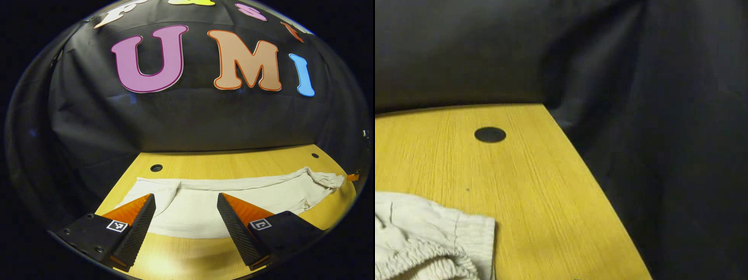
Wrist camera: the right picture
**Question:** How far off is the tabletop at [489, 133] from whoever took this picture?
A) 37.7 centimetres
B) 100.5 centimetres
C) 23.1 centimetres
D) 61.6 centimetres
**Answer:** A)

